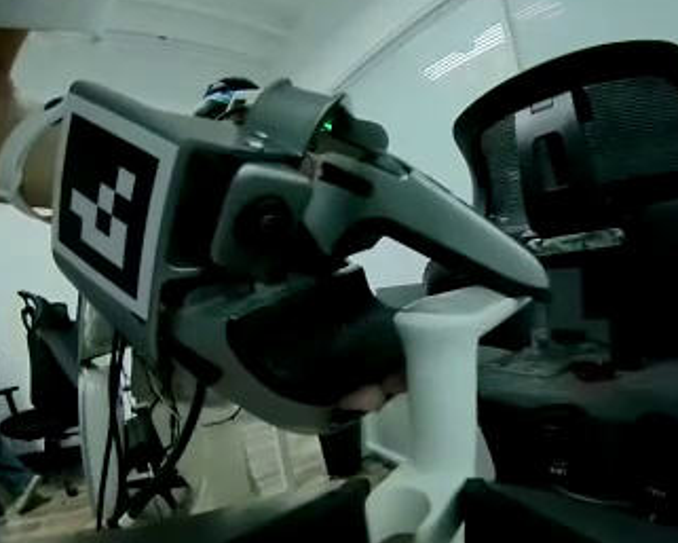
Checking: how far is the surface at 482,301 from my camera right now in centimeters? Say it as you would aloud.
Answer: eleven centimetres
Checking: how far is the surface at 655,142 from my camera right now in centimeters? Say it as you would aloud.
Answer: twenty centimetres
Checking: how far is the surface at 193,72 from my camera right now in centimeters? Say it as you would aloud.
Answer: two hundred eighty-two centimetres
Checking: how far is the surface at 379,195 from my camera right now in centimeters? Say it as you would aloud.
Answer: fourteen centimetres
